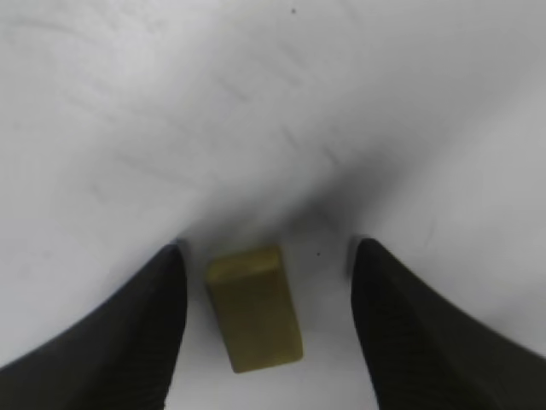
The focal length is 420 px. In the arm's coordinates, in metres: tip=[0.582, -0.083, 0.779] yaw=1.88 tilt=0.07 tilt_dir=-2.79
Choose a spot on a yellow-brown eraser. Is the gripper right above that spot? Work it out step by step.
Yellow-brown eraser: at (254, 307)
Going straight down, the gripper lands at: (271, 277)
Error right in the image ≈ -0.005 m
Error up in the image ≈ -0.005 m
Image right, in the arm's axes = (cos(yaw), sin(yaw)) = (cos(1.88), sin(1.88)) = (-0.304, 0.953)
Image up, in the arm's axes = (-sin(yaw), cos(yaw)) = (-0.953, -0.304)
Move = error right × image right + error up × image up = -0.005 × (-0.304, 0.953) + (-0.005) × (-0.953, -0.304) = (0.006, -0.003) m
Goal = tip + move = (0.582, -0.083) + (0.006, -0.003) = (0.588, -0.086) m
Distance to move = √(0.006² + (-0.003)²) = 0.007 m
Lined up (within 0.02 m)? 0.007 < 0.02, so yes
